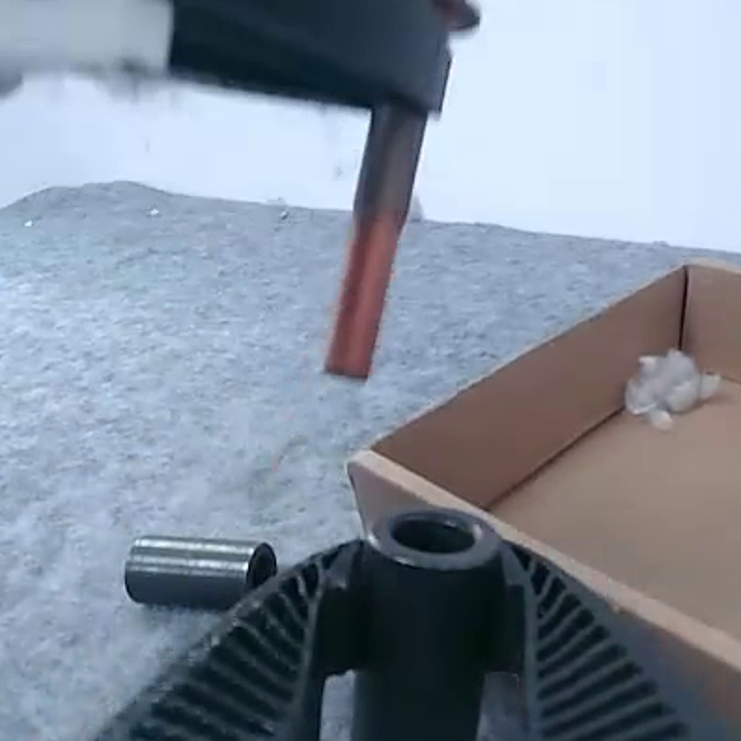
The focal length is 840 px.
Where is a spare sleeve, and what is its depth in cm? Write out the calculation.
Position in the image: (198, 572)
Edge pixels: (198, 608), (202, 538)
Apparent size = √((202 − 198)² + (608 − 538)²) = 70 px
Physical size ≈ 1.7 cm
Depth = focal length × physical size / apparent size = 840 × 1.7 / 70 = 20.4 cm
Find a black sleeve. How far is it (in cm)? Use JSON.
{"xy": [424, 672], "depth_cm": 11.3}
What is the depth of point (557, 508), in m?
0.229
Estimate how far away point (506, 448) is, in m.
0.230
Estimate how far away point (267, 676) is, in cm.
9.1
